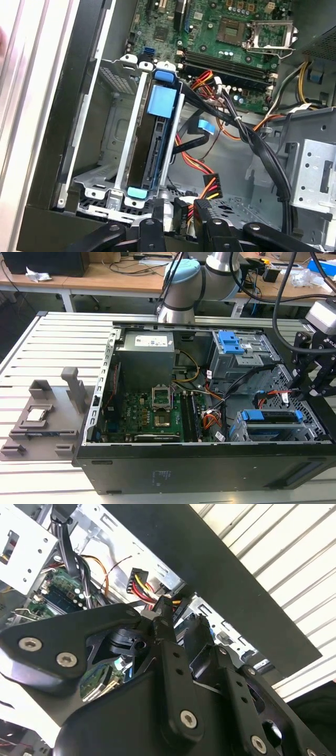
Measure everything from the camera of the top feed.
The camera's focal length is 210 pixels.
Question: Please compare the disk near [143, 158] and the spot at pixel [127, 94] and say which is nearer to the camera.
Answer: disk near [143, 158]

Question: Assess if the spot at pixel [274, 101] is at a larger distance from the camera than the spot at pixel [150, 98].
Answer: Yes.

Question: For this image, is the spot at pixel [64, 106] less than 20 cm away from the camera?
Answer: Yes.

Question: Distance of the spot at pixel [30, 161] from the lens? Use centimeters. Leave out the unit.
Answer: 28.7

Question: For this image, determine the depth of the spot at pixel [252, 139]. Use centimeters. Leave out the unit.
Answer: 25.7

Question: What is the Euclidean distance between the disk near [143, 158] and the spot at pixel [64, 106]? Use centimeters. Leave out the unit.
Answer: 7.8

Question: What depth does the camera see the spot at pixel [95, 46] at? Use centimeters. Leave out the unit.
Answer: 17.5

